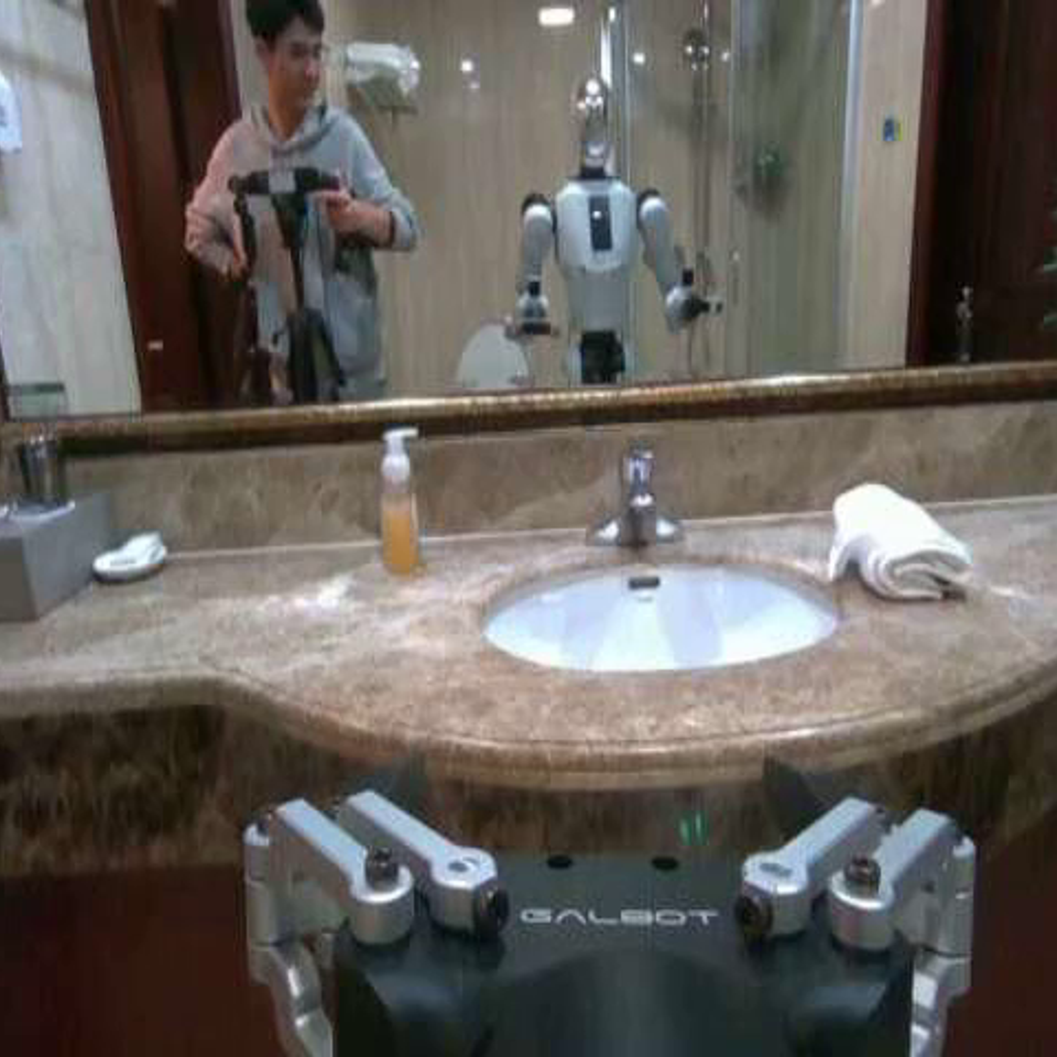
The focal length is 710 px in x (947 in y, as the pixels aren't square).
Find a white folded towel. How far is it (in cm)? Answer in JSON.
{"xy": [897, 545], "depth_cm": 85.0}
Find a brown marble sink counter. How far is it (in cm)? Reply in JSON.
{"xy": [243, 661], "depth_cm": 80.3}
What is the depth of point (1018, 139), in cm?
181.2
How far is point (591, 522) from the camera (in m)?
1.14
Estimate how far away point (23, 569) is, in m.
0.92
